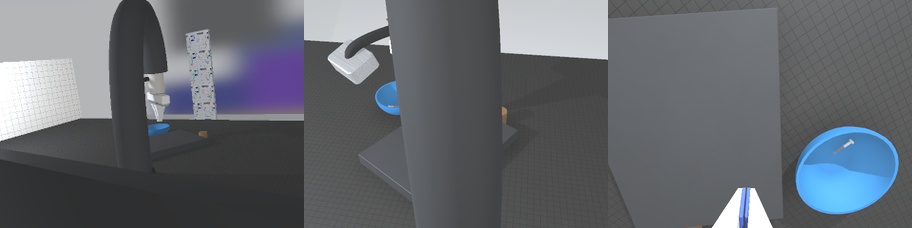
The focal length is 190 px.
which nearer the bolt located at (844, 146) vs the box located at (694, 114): the box
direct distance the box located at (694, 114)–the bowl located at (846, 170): 18.0 cm
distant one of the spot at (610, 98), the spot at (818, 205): the spot at (818, 205)
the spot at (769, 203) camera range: 20.8 cm
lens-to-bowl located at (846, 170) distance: 21.8 cm
